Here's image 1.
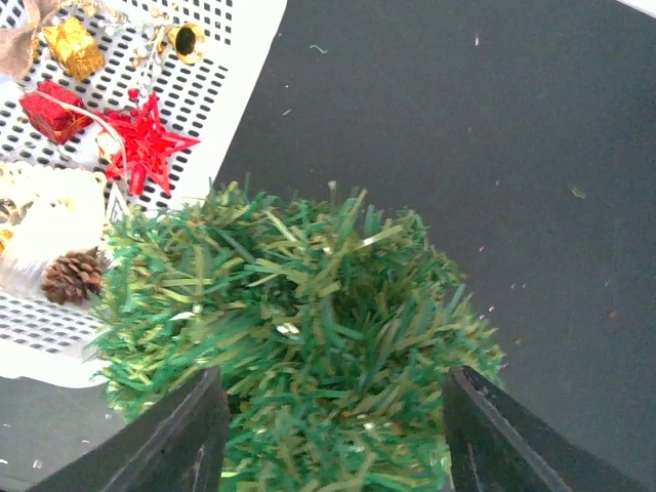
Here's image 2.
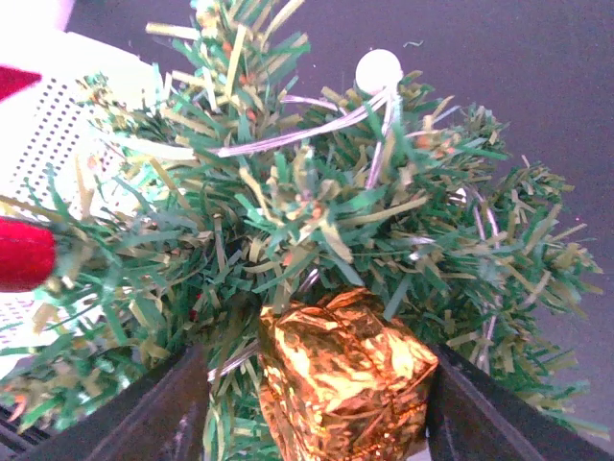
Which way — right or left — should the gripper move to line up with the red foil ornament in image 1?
left

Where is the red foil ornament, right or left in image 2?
left

